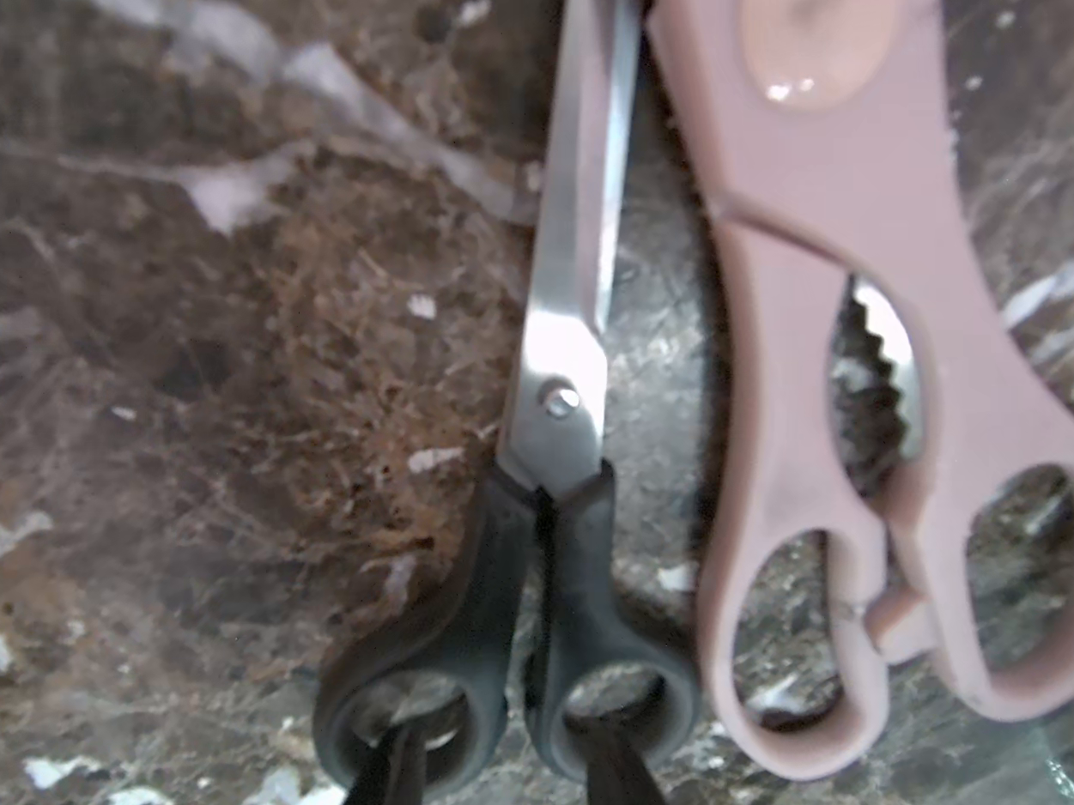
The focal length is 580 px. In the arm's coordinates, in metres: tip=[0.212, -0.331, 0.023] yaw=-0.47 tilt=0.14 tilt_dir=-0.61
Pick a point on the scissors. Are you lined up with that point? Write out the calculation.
Scissors: pixel (543, 502)
Spot straight below the gripper: (504, 738)
Gap right in the image: about 0.006 m
Gap up in the image: about 0.043 m
Image right, in the arm's axes = (cos(yaw), sin(yaw)) = (cos(-0.47), sin(-0.47)) = (0.892, -0.453)
Image up, in the arm's axes = (-sin(yaw), cos(yaw)) = (0.453, 0.892)
Move = gap right * image right + gap up * image up = 0.006 * (0.892, -0.453) + 0.043 * (0.453, 0.892) = (0.025, 0.036) m
New position = tip + move = (0.212, -0.331) + (0.025, 0.036) = (0.237, -0.295) m
Length of the move = sqrt(0.025^2 + 0.036^2) = 0.044 m
Lined up (within 0.02 m)? 0.044 >= 0.02, so no
